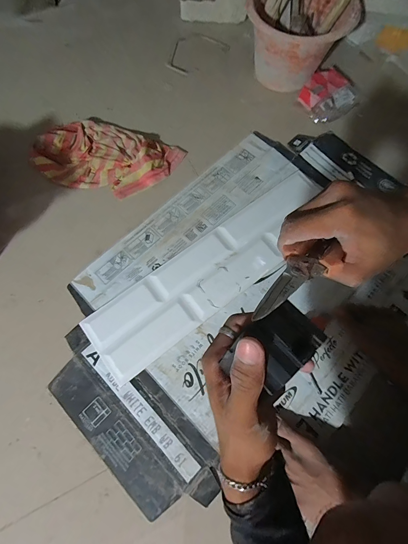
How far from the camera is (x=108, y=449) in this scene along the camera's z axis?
1.590ft

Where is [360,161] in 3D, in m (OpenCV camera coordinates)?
(0.381, -0.269, 0.675)

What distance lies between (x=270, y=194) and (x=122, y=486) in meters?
0.643

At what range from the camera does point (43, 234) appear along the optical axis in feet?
1.962

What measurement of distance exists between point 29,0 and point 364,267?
1.058 m

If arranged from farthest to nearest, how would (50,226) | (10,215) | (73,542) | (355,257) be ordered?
1. (10,215)
2. (50,226)
3. (73,542)
4. (355,257)

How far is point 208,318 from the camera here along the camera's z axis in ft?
1.807

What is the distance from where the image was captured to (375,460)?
1.541 ft

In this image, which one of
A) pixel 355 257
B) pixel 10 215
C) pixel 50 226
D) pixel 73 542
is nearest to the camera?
pixel 355 257

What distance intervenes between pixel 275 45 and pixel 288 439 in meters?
0.781

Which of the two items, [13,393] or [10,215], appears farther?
[10,215]

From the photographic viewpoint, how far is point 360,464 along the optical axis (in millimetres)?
471

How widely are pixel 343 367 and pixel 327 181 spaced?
1.372ft

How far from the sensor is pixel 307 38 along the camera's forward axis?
559 millimetres

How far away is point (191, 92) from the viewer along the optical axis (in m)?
0.705

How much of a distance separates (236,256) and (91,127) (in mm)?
469

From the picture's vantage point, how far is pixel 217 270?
577 mm

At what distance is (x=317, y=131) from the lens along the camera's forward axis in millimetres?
703

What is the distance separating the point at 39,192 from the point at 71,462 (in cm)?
64.3

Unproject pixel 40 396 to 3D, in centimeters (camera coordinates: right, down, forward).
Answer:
(-29.9, 22.9, 50.8)

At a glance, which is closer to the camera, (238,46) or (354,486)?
(354,486)

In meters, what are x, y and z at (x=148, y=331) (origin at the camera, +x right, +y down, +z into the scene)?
(-0.109, 0.117, 0.546)

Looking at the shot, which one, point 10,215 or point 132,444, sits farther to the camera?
point 10,215
